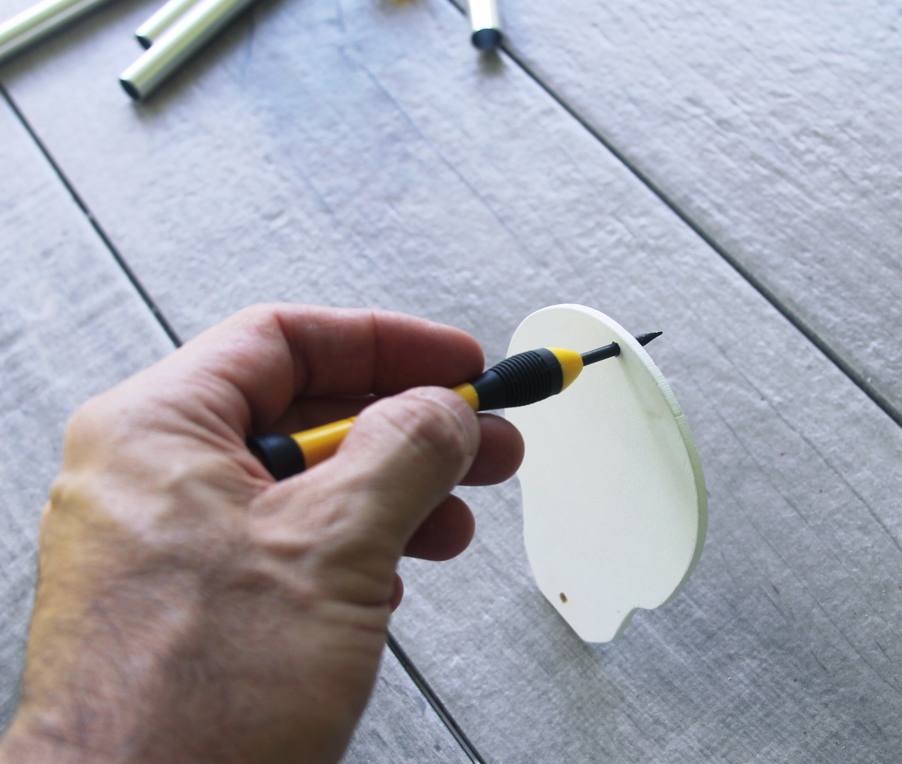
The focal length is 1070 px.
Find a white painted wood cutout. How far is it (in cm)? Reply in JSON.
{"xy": [606, 478], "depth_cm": 30.6}
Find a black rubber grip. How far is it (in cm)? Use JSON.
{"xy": [519, 380], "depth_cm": 28.6}
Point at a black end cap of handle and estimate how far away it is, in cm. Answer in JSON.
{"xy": [278, 454], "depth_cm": 27.0}
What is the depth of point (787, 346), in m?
0.379
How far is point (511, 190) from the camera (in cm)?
42.5
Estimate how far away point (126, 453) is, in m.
0.258
